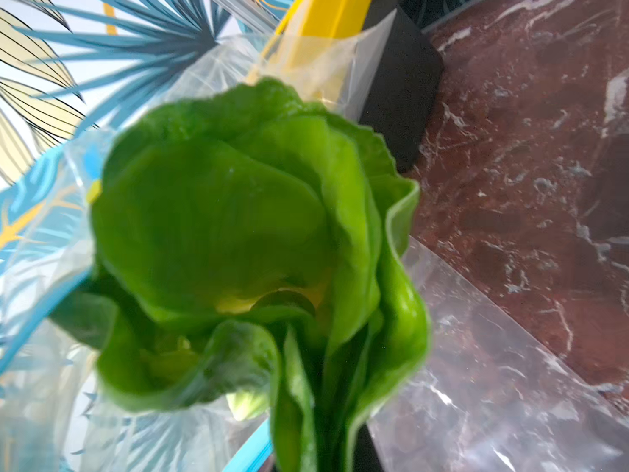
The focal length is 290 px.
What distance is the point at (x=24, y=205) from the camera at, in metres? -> 0.483 metres
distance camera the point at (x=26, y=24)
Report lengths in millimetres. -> 452 millimetres
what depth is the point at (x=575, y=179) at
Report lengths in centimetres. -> 20.0 centimetres
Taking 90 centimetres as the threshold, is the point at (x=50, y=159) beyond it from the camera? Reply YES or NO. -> NO
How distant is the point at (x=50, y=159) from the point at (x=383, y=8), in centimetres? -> 55.6 centimetres
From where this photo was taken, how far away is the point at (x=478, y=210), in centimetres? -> 25.7 centimetres
